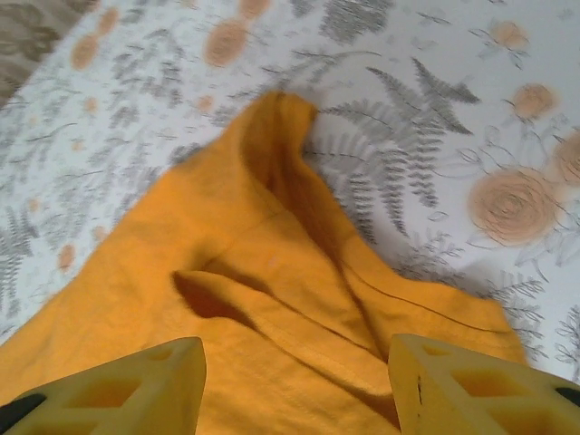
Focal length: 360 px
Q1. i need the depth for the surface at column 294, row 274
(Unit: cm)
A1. I'd estimate 20.3 centimeters.

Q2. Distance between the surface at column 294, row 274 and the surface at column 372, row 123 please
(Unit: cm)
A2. I'd say 10.5 centimeters.

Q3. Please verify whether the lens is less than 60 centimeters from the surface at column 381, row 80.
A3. Yes.

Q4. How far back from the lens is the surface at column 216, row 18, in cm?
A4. About 29.2 centimeters from the camera.

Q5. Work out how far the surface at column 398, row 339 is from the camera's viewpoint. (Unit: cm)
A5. About 8.7 centimeters from the camera.

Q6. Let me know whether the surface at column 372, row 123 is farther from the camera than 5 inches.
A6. Yes.

